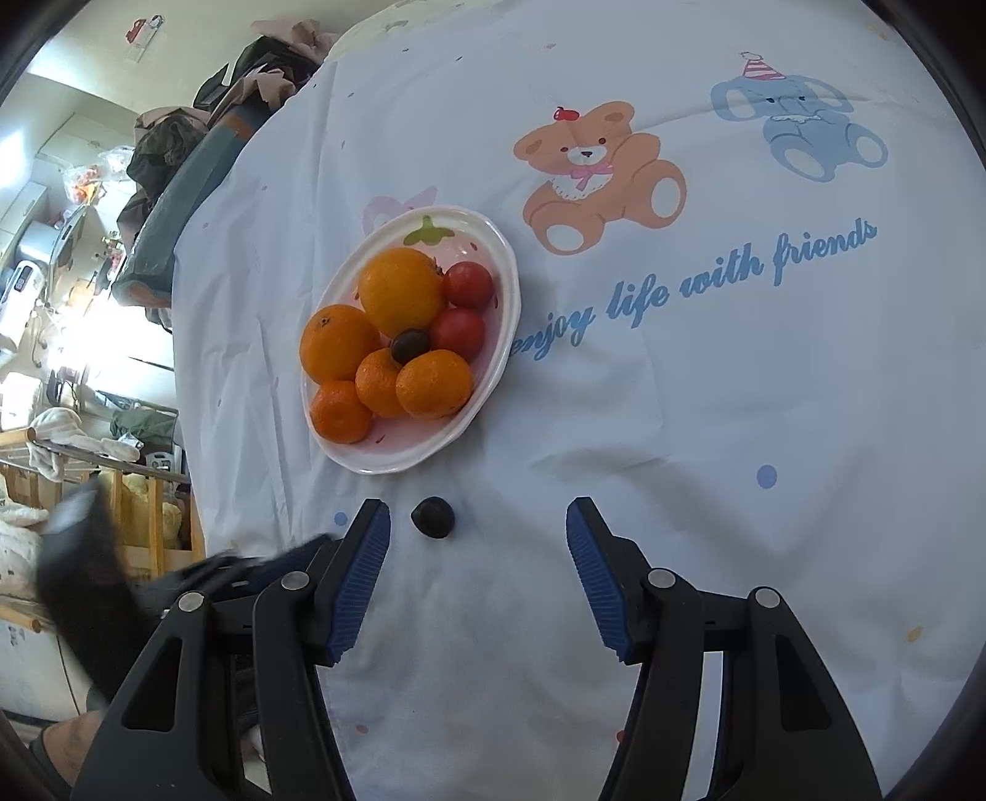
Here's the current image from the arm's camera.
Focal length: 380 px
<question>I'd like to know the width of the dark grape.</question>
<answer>0.025 m.</answer>
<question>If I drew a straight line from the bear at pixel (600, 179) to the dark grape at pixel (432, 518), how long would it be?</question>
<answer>0.229 m.</answer>
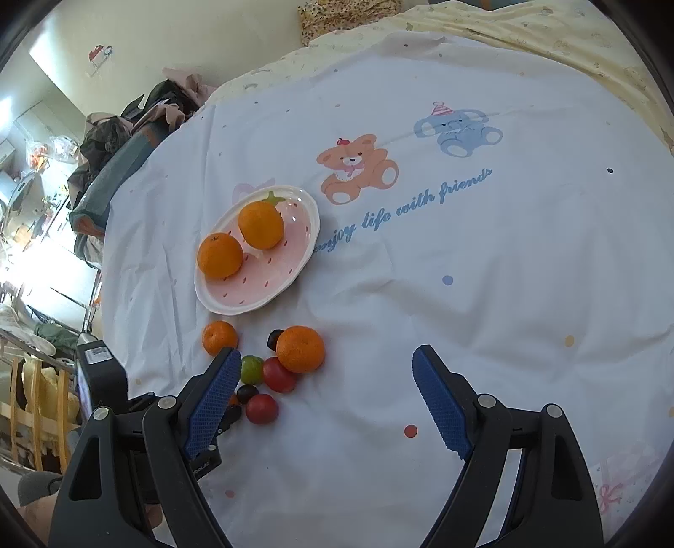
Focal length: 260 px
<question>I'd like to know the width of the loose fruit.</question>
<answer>0.045 m.</answer>
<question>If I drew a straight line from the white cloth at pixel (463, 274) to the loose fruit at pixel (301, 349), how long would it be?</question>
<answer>0.162 m.</answer>
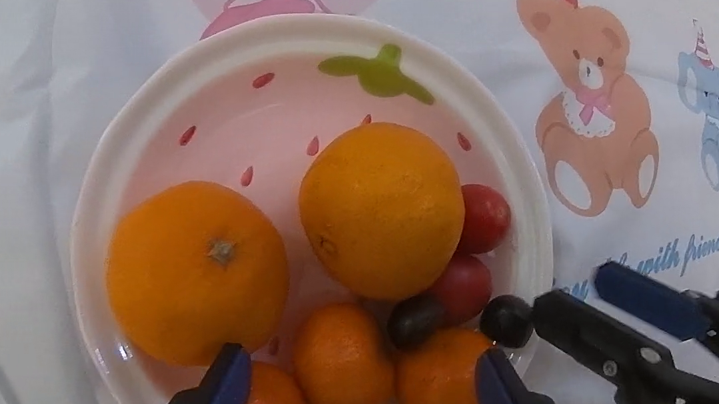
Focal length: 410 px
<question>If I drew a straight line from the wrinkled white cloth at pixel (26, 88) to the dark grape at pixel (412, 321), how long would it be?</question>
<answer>0.186 m.</answer>
